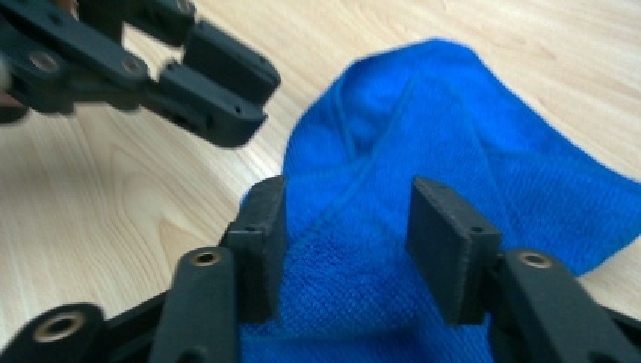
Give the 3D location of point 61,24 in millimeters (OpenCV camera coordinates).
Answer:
(-80, -49, 101)

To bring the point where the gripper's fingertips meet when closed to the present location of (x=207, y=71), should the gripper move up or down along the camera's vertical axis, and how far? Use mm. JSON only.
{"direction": "up", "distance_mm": 55}

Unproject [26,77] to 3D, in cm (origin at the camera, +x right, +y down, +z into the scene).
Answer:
(-8.7, -3.1, 9.7)

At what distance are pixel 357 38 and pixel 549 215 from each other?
0.636 feet

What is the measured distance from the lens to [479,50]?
0.251 metres

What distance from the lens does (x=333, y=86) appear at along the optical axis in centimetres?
21.1

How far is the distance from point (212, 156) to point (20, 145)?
0.131m

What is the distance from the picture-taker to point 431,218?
3.36 inches

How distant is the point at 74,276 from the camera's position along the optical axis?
0.529 feet

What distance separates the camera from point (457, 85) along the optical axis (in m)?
0.218

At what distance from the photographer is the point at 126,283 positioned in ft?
0.518

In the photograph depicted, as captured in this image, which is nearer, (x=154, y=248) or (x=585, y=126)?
(x=154, y=248)

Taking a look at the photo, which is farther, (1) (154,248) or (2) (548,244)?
(1) (154,248)

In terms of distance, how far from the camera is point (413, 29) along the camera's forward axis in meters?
0.271

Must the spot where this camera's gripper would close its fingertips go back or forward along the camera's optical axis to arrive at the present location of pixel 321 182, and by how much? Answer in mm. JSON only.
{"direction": "forward", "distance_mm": 54}

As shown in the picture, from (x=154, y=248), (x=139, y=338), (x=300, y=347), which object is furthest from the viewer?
(x=154, y=248)

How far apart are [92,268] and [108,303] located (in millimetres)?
22

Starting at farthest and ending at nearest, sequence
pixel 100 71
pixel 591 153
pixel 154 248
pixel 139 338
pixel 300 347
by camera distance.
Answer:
pixel 591 153 > pixel 154 248 > pixel 300 347 > pixel 100 71 > pixel 139 338

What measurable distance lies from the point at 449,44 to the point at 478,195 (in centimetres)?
14.2

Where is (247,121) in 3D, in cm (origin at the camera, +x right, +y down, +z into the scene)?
(-2.7, -2.2, 12.1)

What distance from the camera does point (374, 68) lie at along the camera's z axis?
227mm

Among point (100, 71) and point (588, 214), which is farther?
point (588, 214)

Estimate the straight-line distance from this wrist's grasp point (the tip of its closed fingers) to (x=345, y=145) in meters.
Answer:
0.080

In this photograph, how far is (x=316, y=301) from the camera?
0.129 m

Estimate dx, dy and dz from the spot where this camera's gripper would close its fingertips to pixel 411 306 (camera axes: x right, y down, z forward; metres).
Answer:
(0.022, 0.035, -0.004)

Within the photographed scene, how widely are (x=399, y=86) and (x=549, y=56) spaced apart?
12.6 cm

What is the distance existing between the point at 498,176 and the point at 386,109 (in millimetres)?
76
